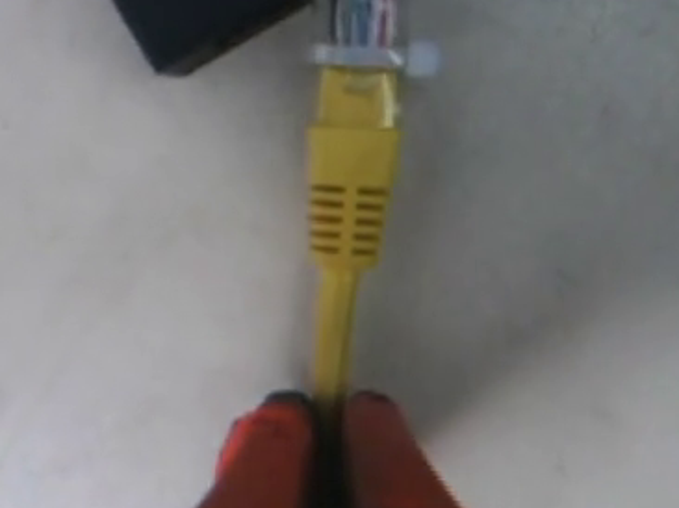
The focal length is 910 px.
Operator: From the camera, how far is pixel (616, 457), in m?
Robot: around 0.13 meters
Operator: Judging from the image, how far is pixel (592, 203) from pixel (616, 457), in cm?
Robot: around 4 centimeters
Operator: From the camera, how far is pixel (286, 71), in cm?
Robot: around 12 centimeters
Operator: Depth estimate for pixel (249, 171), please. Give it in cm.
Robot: around 12 centimeters
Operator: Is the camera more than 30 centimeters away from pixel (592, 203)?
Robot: no
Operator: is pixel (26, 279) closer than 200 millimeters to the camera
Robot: yes
